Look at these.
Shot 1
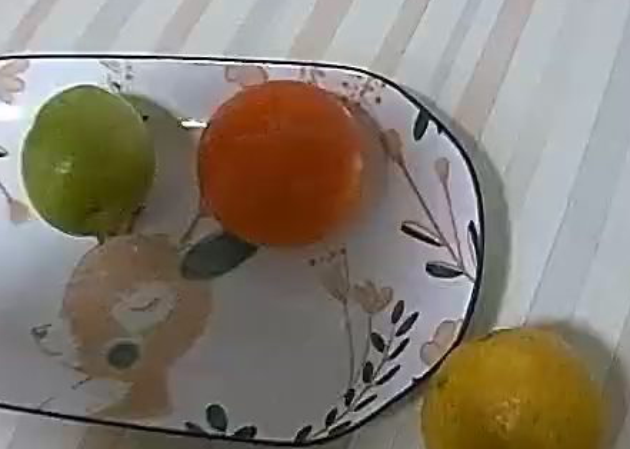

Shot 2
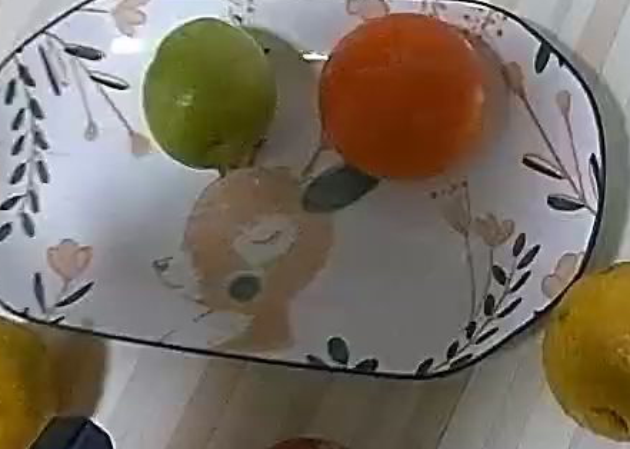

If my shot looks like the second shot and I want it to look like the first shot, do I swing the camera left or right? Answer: Right
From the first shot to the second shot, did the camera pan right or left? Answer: Left
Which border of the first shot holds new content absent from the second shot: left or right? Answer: Right
